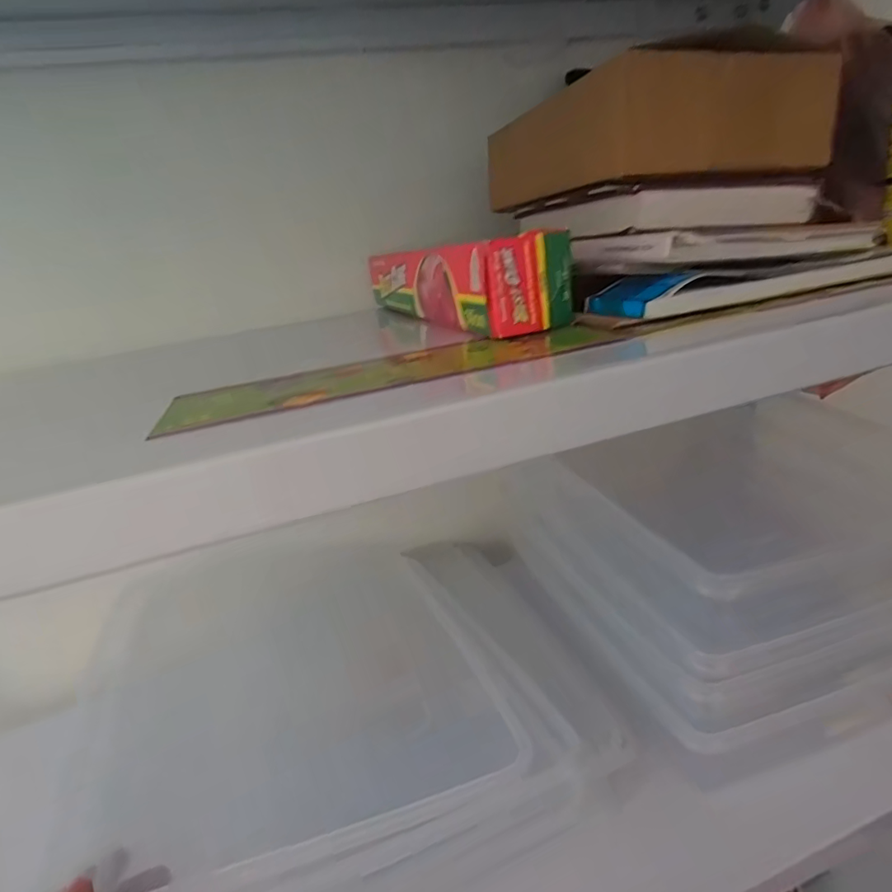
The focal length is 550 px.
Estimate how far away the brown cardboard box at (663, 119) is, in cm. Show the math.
Opposite edges: (487, 141), (837, 95)
Physical span ≈ 25.9 cm
Span in the image = sqrt((837 - 487)^2 + (141 - 95)^2) = 353 px
Distance from the camera = focal length * physical span / span in the image = 550 * 25.9 / 353 = 40.4 cm
